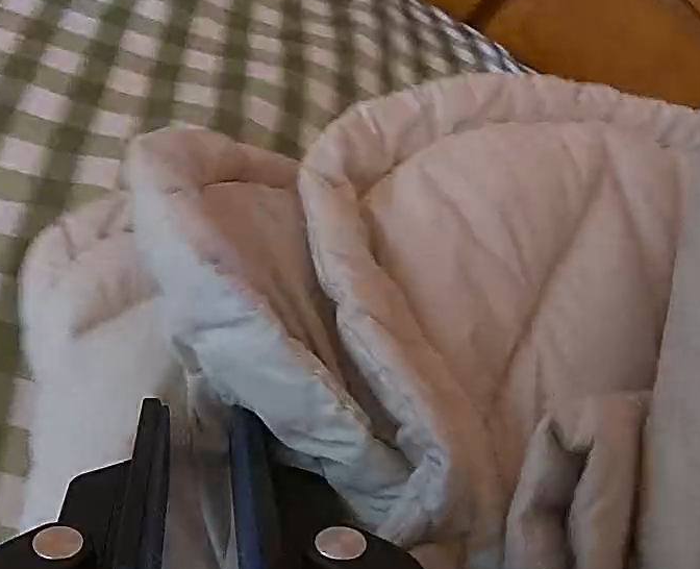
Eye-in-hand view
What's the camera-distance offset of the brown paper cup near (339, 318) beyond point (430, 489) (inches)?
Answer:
Not found.
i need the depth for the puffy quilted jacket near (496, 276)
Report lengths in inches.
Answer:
5.2
